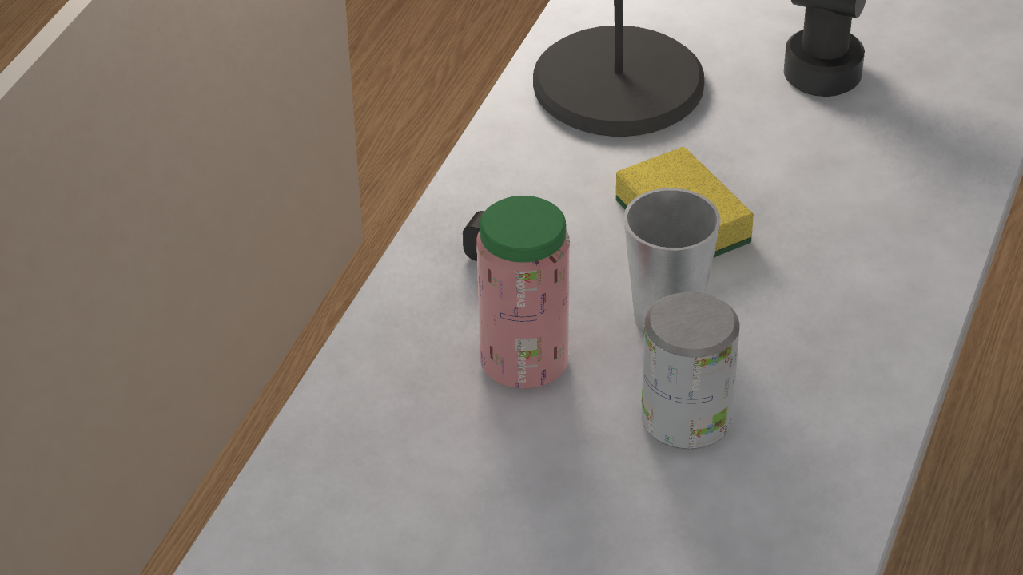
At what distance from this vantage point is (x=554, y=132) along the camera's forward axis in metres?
2.103

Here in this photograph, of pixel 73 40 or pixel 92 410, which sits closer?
pixel 73 40

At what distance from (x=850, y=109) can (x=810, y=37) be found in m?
0.078

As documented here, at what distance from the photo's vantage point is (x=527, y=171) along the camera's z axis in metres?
2.061

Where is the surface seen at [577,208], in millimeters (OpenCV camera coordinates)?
(59, -72, 2021)

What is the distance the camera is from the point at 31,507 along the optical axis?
87.66 inches

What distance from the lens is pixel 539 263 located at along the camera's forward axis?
69.16 inches

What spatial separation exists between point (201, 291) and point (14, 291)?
41.5cm

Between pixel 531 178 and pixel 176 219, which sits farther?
pixel 176 219

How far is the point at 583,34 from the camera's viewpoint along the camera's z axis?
2.189 metres

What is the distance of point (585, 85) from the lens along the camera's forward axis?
212.7 centimetres

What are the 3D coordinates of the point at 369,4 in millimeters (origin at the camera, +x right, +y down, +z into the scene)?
(-211, -422, 3339)

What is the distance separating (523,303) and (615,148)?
1.147 feet

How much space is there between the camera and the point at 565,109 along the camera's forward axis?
210.1 centimetres

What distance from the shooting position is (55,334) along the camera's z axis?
7.176ft

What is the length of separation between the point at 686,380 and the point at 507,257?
16.9 cm

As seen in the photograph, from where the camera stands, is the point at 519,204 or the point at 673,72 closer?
the point at 519,204
